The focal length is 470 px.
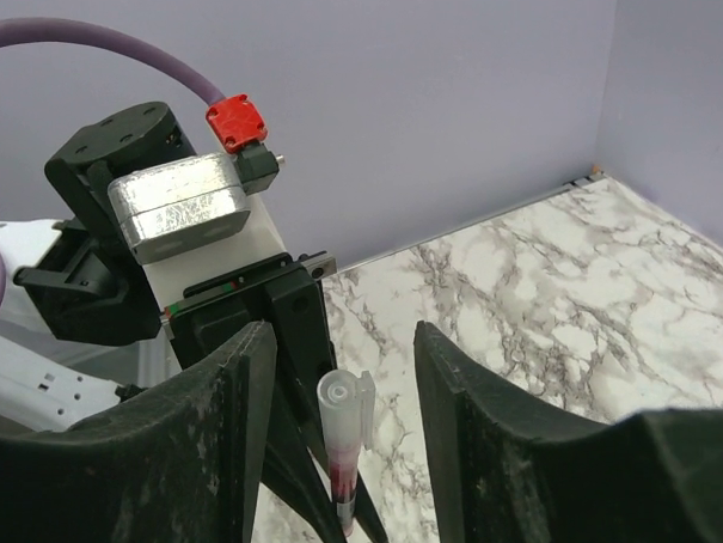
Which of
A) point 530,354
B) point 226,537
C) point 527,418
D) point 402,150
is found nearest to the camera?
point 527,418

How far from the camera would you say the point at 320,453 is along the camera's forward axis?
0.202 metres

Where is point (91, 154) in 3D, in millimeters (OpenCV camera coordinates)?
(-126, -55, 217)

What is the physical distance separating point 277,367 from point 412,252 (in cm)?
57.2

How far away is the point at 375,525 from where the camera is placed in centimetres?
19.7

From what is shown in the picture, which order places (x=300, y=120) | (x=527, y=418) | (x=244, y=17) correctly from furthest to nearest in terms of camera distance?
(x=300, y=120) > (x=244, y=17) > (x=527, y=418)

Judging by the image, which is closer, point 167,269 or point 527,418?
point 527,418

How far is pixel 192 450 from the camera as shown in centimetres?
7.6

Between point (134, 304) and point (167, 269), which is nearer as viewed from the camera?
point (167, 269)

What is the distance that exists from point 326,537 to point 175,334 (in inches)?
4.09

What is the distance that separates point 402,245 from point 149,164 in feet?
2.057

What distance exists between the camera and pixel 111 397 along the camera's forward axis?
1.480ft

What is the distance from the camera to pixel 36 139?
1.800 ft

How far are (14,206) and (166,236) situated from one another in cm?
57.8

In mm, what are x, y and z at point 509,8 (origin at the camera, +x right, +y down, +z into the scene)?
(201, -356, 630)

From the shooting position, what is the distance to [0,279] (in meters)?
0.276

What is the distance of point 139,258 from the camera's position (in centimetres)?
16.8

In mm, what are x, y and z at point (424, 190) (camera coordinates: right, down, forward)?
(104, -132, 769)

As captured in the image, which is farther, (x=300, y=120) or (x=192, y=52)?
(x=300, y=120)

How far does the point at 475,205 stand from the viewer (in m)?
0.821

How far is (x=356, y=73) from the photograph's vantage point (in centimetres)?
61.9

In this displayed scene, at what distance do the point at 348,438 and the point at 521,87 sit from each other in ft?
2.324

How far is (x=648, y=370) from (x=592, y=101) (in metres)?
0.461
